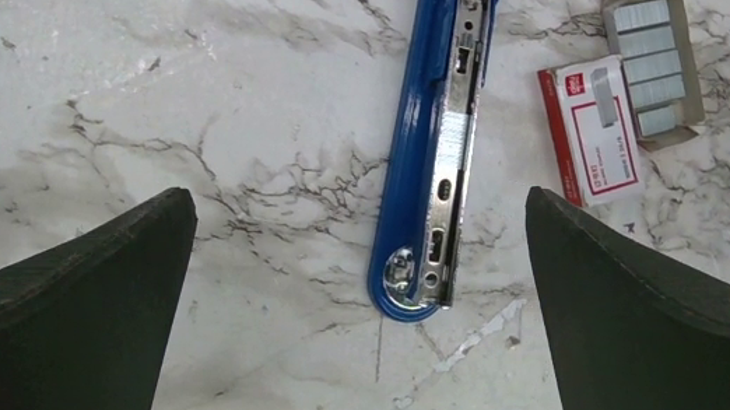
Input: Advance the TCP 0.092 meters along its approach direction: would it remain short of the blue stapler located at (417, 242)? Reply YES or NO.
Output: NO
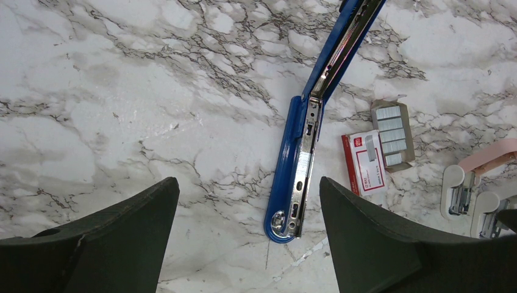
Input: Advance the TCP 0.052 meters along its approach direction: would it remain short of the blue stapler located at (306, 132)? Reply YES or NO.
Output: YES
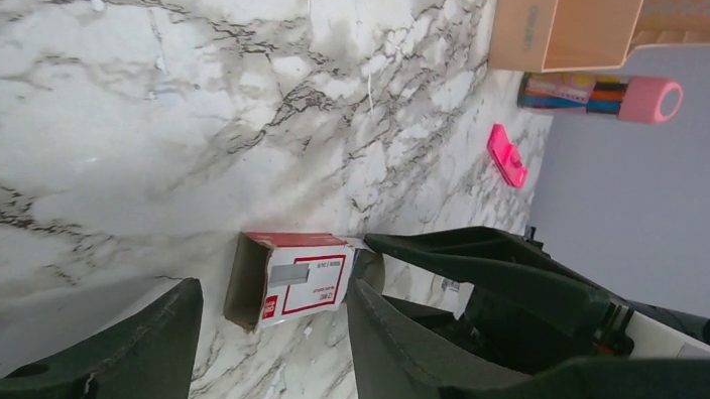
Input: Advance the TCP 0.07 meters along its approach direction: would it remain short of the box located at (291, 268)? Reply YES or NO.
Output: NO
